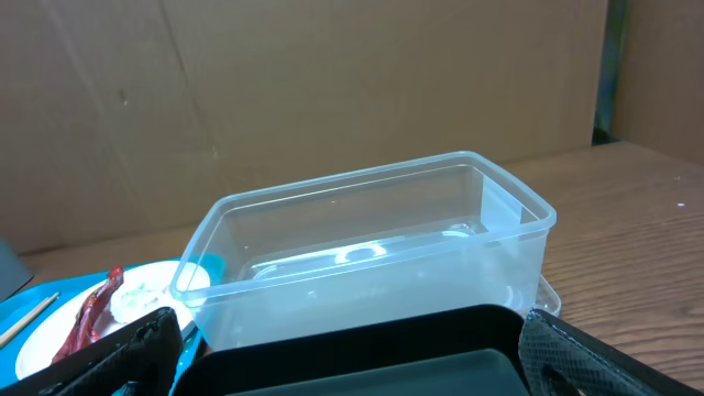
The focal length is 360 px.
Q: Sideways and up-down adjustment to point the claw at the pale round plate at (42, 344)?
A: 0.321 m left, then 0.223 m down
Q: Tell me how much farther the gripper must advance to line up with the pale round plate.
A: 0.198 m
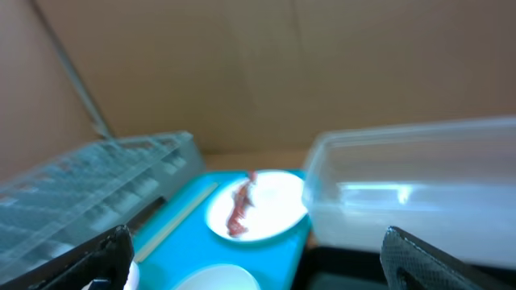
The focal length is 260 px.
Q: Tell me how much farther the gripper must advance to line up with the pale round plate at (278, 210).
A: 0.290 m
